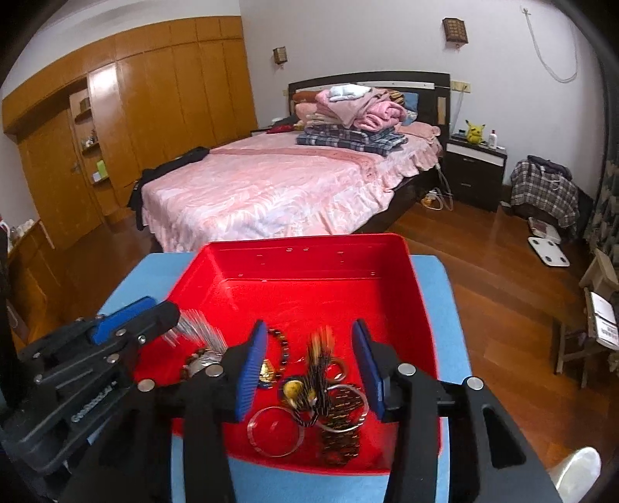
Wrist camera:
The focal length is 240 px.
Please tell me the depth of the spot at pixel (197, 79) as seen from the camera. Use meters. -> Maybe 2.15 m.
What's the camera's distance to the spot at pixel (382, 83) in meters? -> I'd say 1.65 m.
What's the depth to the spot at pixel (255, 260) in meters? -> 0.30 m.
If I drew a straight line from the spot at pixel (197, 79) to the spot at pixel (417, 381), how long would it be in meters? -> roughly 3.55 m
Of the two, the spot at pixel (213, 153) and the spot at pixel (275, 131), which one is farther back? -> The farther one is the spot at pixel (275, 131).
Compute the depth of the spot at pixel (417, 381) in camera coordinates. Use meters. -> It's about 0.07 m away.
